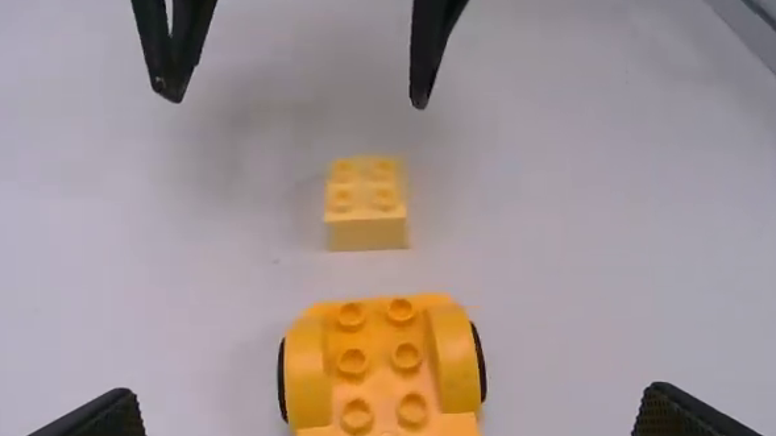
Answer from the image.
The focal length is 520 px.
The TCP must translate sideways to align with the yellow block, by one centimetre left.
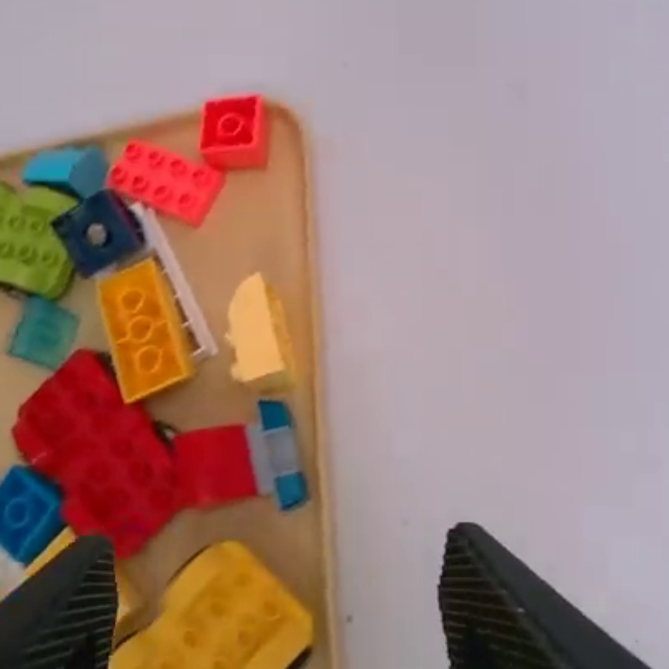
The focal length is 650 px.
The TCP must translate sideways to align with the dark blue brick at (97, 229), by nine centimetres left.
